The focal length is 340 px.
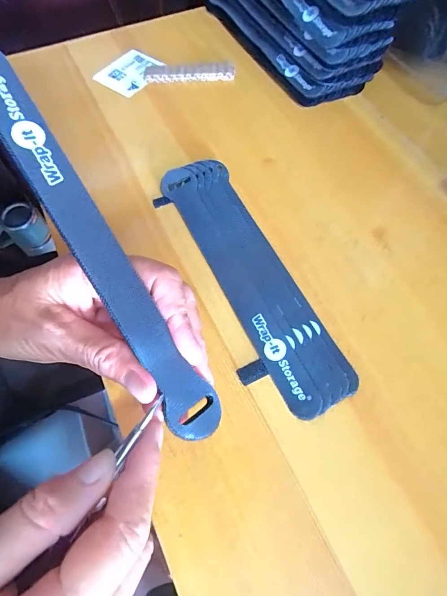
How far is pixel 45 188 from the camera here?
6.08 inches

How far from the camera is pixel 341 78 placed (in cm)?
29.9

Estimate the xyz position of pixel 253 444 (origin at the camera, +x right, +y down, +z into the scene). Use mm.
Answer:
(17, 81, 191)

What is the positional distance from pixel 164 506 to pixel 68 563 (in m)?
0.07

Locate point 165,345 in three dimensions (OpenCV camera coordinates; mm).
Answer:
(-28, 23, 164)

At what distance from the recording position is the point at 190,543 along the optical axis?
17.0 cm

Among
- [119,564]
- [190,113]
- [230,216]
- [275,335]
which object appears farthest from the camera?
[190,113]

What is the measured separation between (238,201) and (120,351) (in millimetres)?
151

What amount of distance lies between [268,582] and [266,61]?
411 mm

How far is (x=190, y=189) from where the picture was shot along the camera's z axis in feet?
0.87

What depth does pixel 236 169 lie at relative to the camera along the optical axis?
0.904ft

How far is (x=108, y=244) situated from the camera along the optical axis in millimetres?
160

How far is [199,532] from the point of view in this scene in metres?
0.17

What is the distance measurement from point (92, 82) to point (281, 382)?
1.078 feet

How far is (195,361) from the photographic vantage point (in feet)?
0.55

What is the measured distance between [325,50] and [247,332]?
9.69 inches

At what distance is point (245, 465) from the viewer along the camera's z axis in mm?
186

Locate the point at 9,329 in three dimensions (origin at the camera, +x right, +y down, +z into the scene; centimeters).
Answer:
(-10.7, 1.6, 17.1)

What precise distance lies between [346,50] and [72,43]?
27.4 cm

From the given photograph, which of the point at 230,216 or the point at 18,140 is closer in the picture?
the point at 18,140

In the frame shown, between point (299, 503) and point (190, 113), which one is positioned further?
point (190, 113)

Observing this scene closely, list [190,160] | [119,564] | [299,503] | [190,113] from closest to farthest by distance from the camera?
1. [119,564]
2. [299,503]
3. [190,160]
4. [190,113]

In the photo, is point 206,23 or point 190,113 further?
point 206,23
